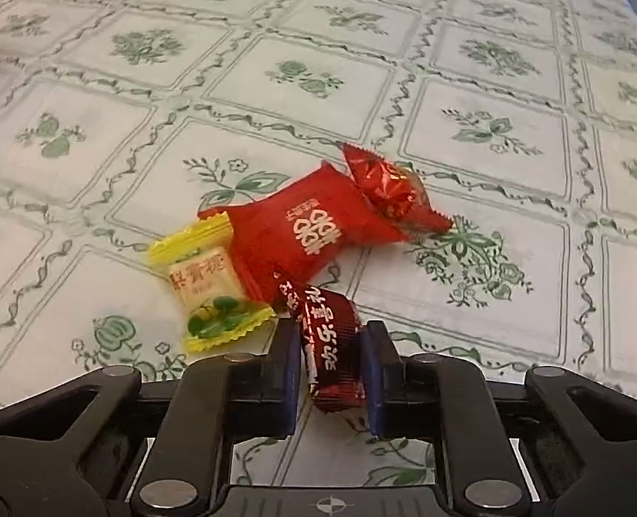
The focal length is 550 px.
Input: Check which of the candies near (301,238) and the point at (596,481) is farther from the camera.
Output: the candies near (301,238)
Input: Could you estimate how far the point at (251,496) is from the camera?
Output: 2.4 in
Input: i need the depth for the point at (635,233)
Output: 9.0 in
